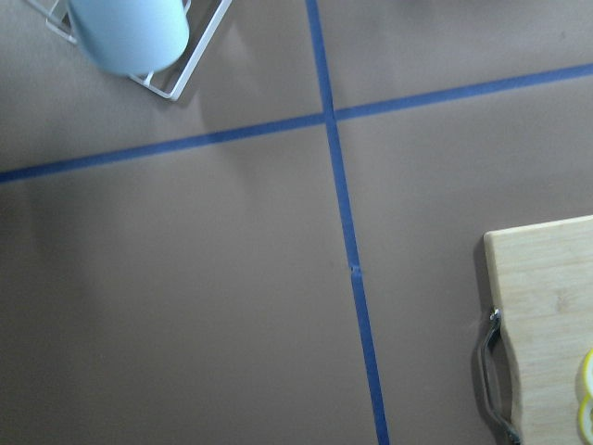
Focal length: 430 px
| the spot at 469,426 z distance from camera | 36.8 centimeters. |
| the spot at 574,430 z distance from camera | 34.8 centimeters. |
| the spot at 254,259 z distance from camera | 37.8 centimeters. |
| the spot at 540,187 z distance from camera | 36.5 centimeters. |
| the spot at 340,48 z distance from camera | 37.4 centimeters. |
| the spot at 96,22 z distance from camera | 25.7 centimeters. |
